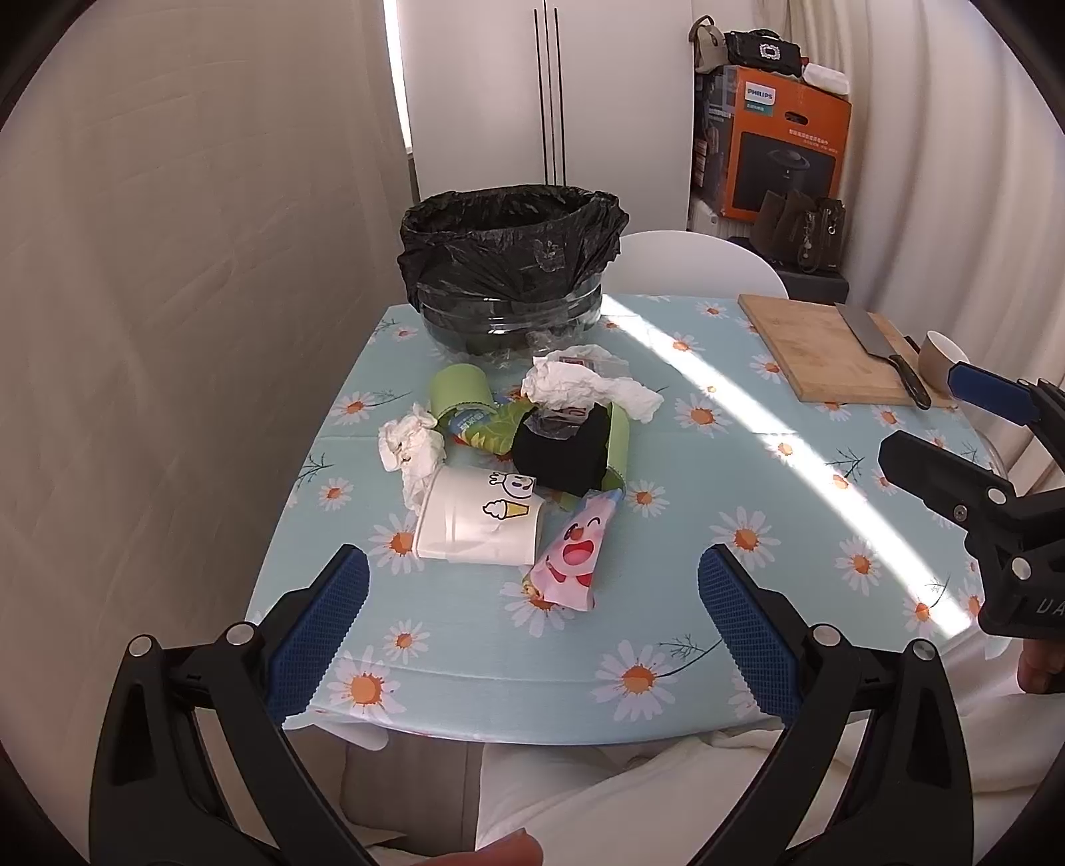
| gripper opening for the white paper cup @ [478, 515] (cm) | 9 |
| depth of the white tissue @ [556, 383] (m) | 0.36 |
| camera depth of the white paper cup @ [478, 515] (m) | 0.28 |
